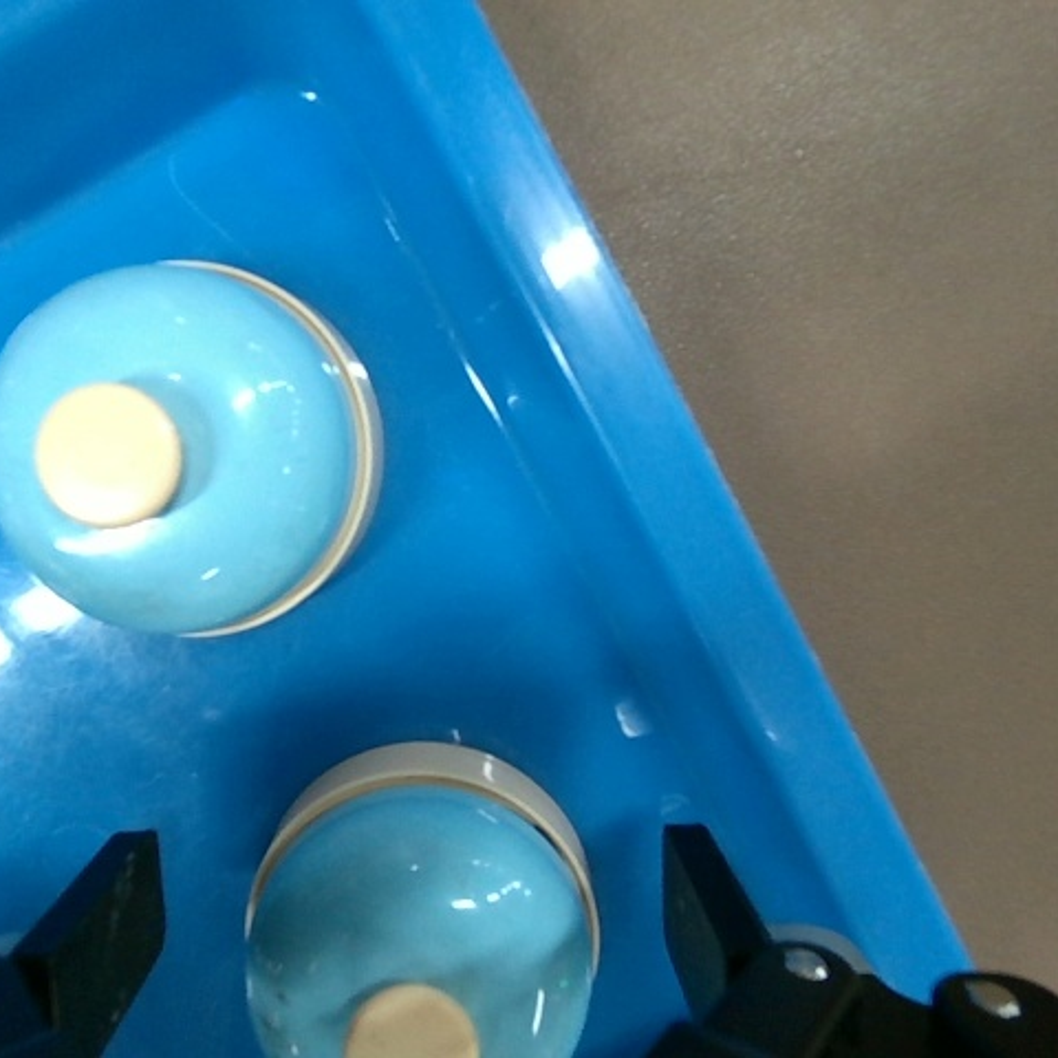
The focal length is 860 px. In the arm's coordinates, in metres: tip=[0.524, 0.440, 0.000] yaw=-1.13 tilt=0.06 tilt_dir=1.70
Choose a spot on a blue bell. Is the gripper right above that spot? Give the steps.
Blue bell: at (419, 926)
Going straight down, the gripper lands at: (412, 842)
Offset right in the picture ≈ 0.005 m
Offset up in the picture ≈ 0.006 m (measured in the arm's xy plane; from this camera angle, the point appears below the landing spot)
Picture right, in the arm's axes = (cos(yaw), sin(yaw)) = (cos(-1.13), sin(-1.13)) = (0.427, -0.904)
Picture up, in the arm's axes = (-sin(yaw), cos(yaw)) = (0.904, 0.427)
Move = offset right * picture right + offset up * picture up = 0.005 * (0.427, -0.904) + 0.006 * (0.904, 0.427) = (0.008, -0.002) m
New position = tip + move = (0.524, 0.440) + (0.008, -0.002) = (0.532, 0.438) m
Length of the move = sqrt(0.008^2 + (-0.002)^2) = 0.008 m
Lined up (within 0.02 m)? 0.008 < 0.02, so yes
